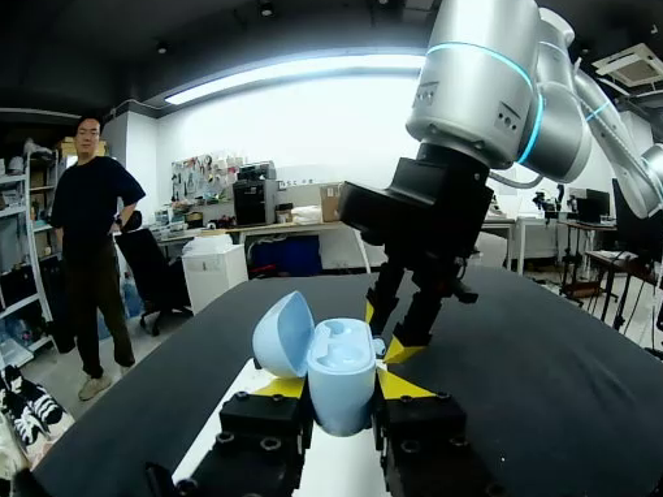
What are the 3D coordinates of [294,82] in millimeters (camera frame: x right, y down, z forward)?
(-473, -2027, 2895)

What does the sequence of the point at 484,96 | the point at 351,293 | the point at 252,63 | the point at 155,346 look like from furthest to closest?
the point at 252,63 > the point at 155,346 > the point at 351,293 > the point at 484,96

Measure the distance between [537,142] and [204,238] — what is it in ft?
7.680

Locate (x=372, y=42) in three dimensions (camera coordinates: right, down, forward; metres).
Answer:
(0.392, -2.198, 2.286)

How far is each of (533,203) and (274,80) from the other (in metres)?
3.359

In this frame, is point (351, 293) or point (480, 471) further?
point (351, 293)

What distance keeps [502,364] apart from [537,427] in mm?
103

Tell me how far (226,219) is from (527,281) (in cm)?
306.3

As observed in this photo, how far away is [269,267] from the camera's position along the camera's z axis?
2820 mm

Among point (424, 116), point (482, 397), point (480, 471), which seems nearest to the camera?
point (480, 471)

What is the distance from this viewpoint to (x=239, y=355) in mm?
322

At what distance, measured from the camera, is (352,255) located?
3116mm

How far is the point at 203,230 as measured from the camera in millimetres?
2742

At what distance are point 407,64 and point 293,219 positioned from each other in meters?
2.094

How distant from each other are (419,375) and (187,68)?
12.274 feet

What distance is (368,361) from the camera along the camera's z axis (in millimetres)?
92

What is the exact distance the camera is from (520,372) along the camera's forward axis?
222 mm

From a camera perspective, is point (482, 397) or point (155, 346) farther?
point (155, 346)

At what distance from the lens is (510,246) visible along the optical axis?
7.011 feet

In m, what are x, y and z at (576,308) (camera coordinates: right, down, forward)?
(0.423, 0.097, 0.325)

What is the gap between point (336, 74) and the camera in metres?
2.823

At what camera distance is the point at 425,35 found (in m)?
2.194

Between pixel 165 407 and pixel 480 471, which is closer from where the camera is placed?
pixel 480 471
